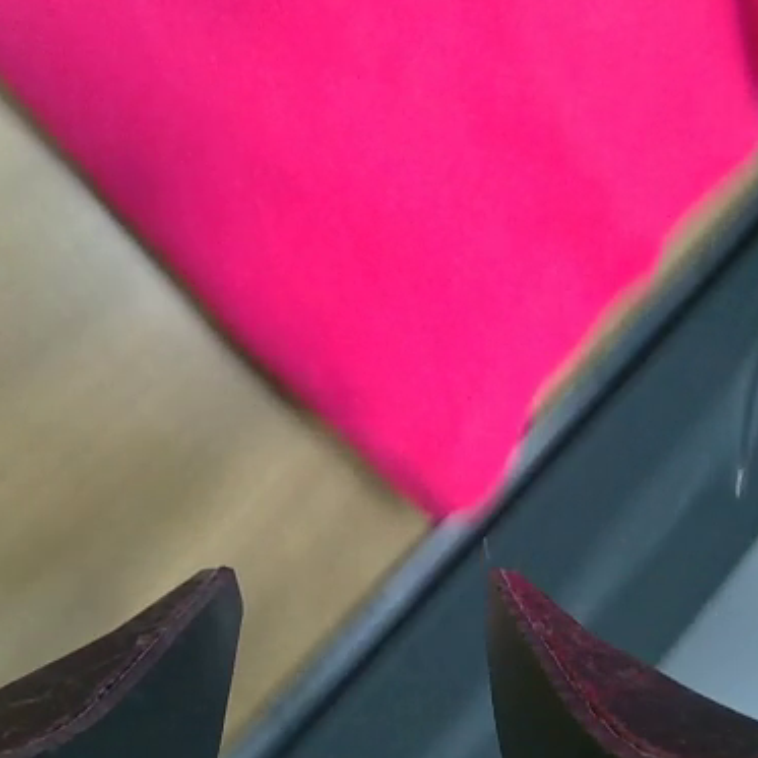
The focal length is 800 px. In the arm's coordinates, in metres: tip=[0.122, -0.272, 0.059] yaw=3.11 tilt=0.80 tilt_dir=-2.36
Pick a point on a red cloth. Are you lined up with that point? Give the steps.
Red cloth: pixel (407, 192)
Where the gripper would land if lowered vertically: (245, 509)
Error right in the image ≈ 0.043 m
Error up in the image ≈ 0.070 m
Image right, in the arm's axes = (cos(yaw), sin(yaw)) = (cos(3.11), sin(3.11)) = (-1.000, 0.032)
Image up, in the arm's axes = (-sin(yaw), cos(yaw)) = (-0.032, -1.000)
Move = error right × image right + error up × image up = 0.043 × (-1.000, 0.032) + 0.070 × (-0.032, -1.000) = (-0.045, -0.069) m
Goal = tip + move = (0.122, -0.272) + (-0.045, -0.069) = (0.077, -0.341) m
Length of the move = √((-0.045)² + (-0.069)²) = 0.082 m
Lined up (within 0.02 m)? 0.082 ≥ 0.02, so no
